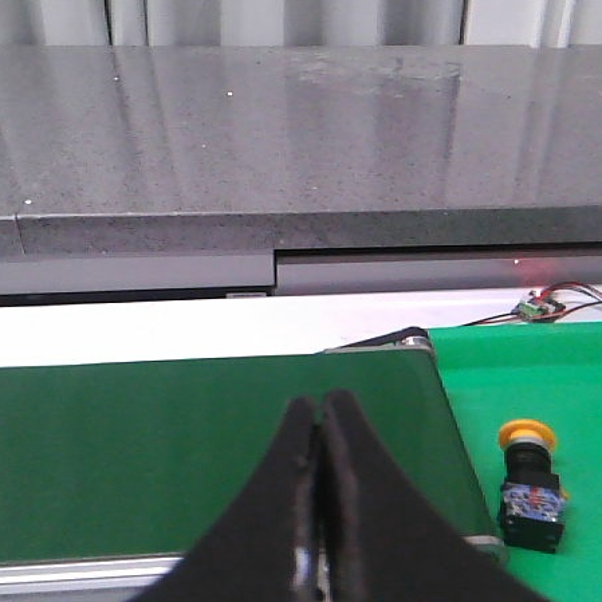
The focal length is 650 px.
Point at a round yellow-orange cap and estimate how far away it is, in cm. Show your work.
Location: (516, 428)
Edges: (499, 432), (555, 435)
Apparent span = sqrt((555 - 499)**2 + (435 - 432)**2) = 56 px
Real span ~ 3.6 cm
Distance = focal length * real span / apparent span = 650 * 3.6 / 56 = 41.8 cm
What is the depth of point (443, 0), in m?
1.130
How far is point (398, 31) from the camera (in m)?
1.149
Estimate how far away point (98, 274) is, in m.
0.623
